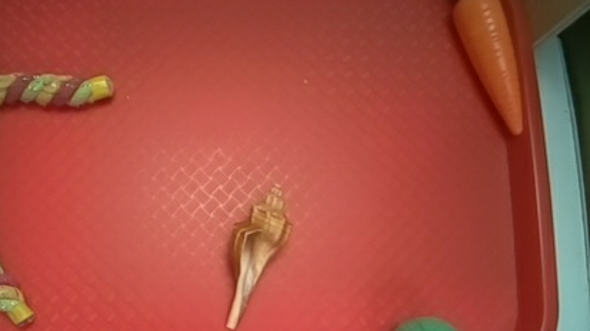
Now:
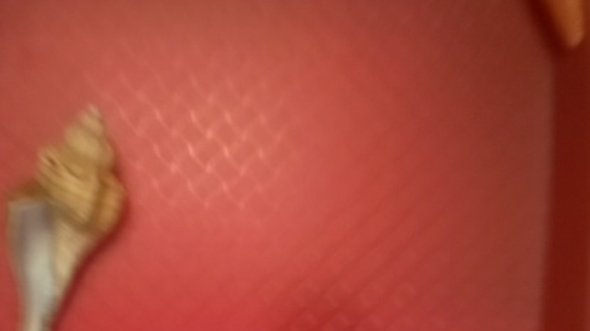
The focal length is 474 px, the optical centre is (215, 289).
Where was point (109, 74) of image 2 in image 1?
[268, 166]
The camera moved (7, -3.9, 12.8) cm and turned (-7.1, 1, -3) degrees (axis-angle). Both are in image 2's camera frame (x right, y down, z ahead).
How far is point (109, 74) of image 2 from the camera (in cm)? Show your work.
In image 1: (268, 166)
Lens distortion: small
Without the rotation = (268, 166) rotated by (7.1, -1, 3) degrees = (270, 104)
Parallax in x = 270 - 109 = 161 px
Pixels from centre = 270 - 215 = 55 px
Depth = (focal length × move right - pixels from centre × move ahead) / parallax = (474 × 7 - 55 × 12.8) / 161 = (3318 - 704) / 161 = 2614 / 161 = 16.2 cm
